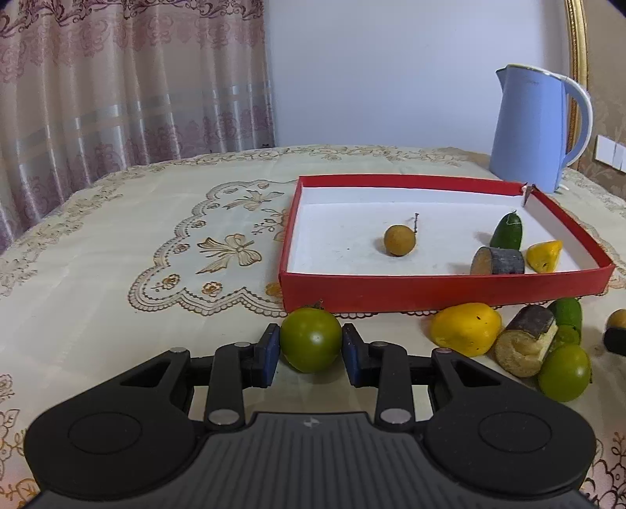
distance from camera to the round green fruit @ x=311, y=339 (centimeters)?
13.0 centimeters.

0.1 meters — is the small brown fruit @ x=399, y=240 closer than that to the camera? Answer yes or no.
No.

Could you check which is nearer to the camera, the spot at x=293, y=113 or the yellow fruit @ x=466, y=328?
The yellow fruit @ x=466, y=328.

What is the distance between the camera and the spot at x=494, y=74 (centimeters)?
83.1 centimeters.

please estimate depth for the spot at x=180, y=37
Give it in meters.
0.709 meters.

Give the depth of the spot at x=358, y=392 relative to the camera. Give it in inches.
5.7 inches.

